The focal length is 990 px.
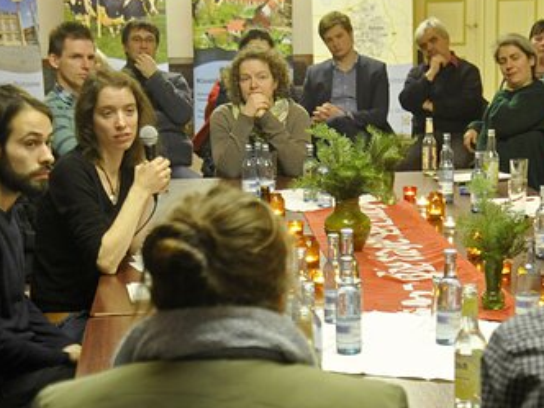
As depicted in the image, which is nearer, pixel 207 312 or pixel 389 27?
pixel 207 312

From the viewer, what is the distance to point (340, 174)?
10.1 feet

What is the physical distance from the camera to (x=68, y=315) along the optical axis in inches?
129

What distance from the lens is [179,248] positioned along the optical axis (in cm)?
135

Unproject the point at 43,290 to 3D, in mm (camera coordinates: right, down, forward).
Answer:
(-763, 290, 3336)

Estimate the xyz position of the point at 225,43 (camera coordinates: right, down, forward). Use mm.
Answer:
(-375, -1293, 8018)

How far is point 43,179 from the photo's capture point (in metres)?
2.98

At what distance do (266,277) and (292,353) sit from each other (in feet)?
0.41

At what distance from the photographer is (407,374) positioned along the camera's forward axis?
205 cm

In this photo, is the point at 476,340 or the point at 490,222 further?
the point at 490,222

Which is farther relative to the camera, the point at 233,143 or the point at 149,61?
the point at 149,61

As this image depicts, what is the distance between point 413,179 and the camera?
15.2 ft

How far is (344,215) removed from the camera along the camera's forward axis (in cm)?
317

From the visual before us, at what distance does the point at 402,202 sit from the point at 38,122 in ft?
5.21

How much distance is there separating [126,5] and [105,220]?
4959mm

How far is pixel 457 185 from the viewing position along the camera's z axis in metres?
4.36

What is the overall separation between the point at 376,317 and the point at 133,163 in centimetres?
145

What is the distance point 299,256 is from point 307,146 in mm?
1878

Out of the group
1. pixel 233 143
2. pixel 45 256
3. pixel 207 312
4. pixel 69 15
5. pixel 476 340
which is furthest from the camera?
pixel 69 15

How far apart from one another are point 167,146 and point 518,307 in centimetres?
384

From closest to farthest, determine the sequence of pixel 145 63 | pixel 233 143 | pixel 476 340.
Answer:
pixel 476 340 → pixel 233 143 → pixel 145 63

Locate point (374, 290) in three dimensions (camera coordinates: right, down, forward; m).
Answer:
(0.28, 0.23, 2.68)

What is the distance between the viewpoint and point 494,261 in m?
2.45
